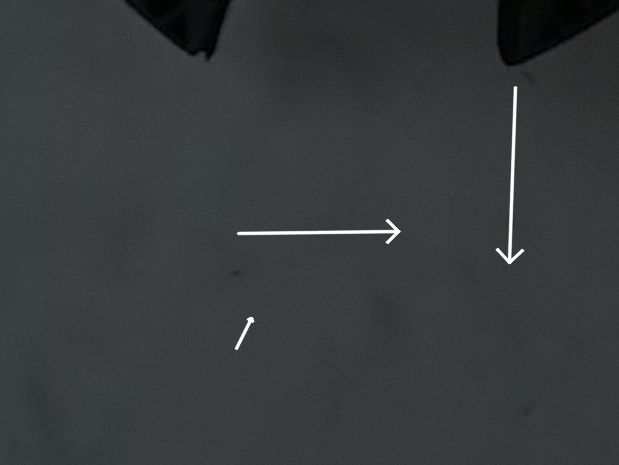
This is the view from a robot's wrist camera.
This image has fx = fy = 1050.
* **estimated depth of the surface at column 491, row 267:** 14.9cm
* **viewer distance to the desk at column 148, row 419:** 15.6cm
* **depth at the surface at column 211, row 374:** 15.4cm
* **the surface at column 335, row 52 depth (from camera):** 14.6cm
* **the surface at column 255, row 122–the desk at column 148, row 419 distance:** 4.5cm
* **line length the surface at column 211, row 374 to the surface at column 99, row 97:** 4.2cm
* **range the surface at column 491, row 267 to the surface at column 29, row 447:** 7.0cm
